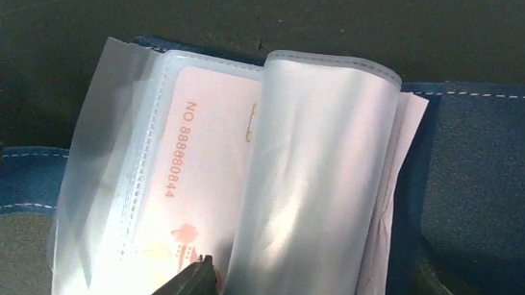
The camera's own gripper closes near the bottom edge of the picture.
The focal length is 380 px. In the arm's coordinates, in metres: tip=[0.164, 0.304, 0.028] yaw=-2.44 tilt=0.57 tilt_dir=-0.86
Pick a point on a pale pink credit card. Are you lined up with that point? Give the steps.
Pale pink credit card: pixel (188, 217)
Where the gripper would land: (314, 281)
Error right in the image ~ -0.034 m
Error up in the image ~ 0.016 m
Image right, in the arm's axes = (cos(yaw), sin(yaw)) = (cos(-2.44), sin(-2.44)) = (-0.764, -0.645)
Image up, in the arm's axes = (-sin(yaw), cos(yaw)) = (0.645, -0.764)
Move = error right * image right + error up * image up = -0.034 * (-0.764, -0.645) + 0.016 * (0.645, -0.764) = (0.036, 0.010) m
New position = tip + move = (0.164, 0.304) + (0.036, 0.010) = (0.200, 0.314) m
Distance to move = sqrt(0.036**2 + 0.010**2) = 0.037 m
Lined up (within 0.02 m)? 0.037 >= 0.02, so no
